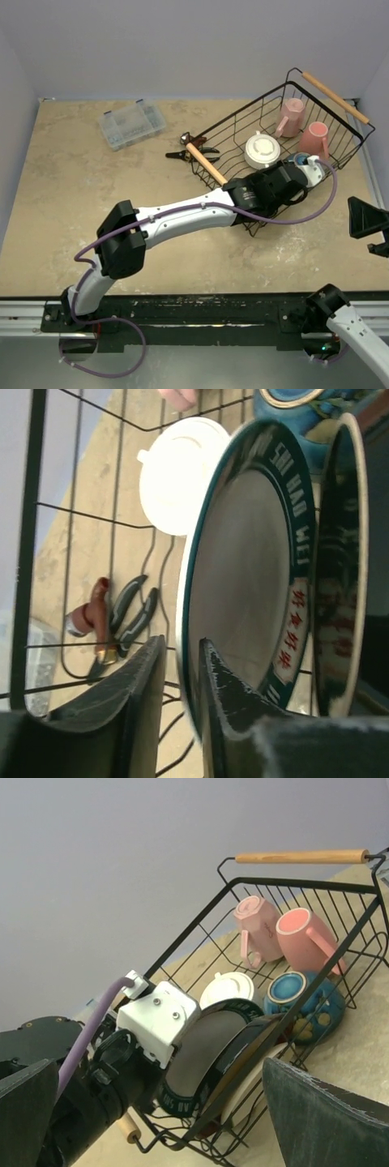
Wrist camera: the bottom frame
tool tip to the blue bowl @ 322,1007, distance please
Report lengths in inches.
16.3 inches.

